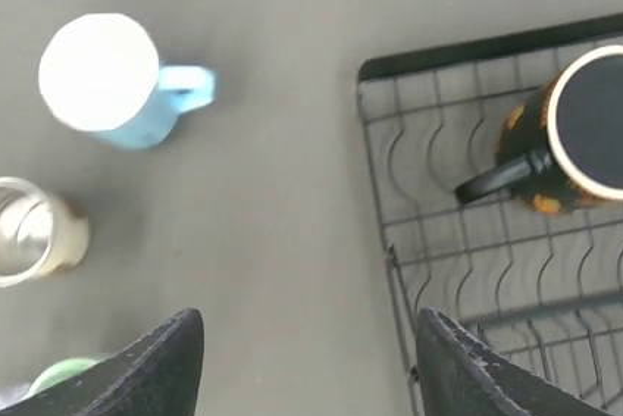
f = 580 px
Determine whether the light blue mug at (x=106, y=87) is narrower than 6in. Reply YES or NO.
YES.
how far the dark mug at (x=609, y=133) from the light blue mug at (x=106, y=87)
Round it.
My estimate is 14in.
Give the depth of the dark mug at (x=609, y=133) relative to the camera. Round it.
Roughly 15in from the viewpoint.
